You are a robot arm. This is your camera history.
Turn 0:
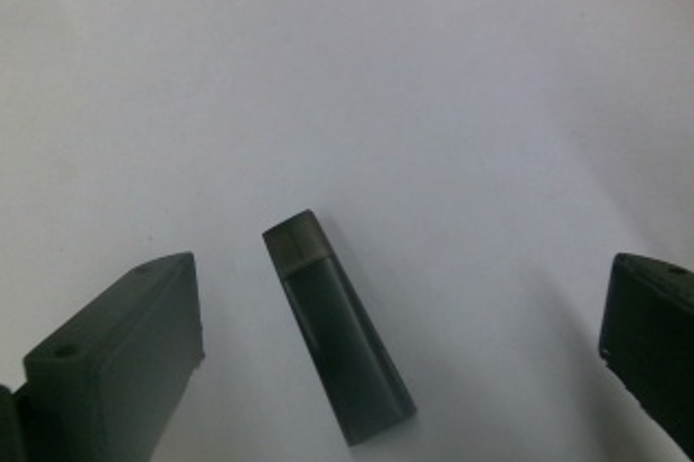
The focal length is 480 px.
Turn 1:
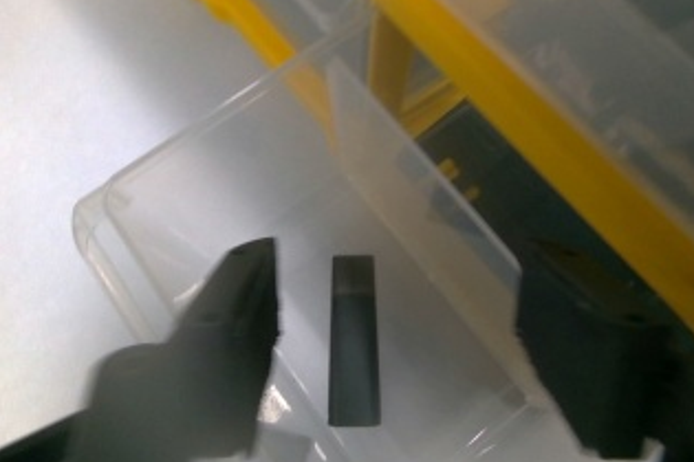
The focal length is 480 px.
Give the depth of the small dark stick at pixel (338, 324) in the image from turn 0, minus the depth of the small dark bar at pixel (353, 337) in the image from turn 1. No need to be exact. -5 cm
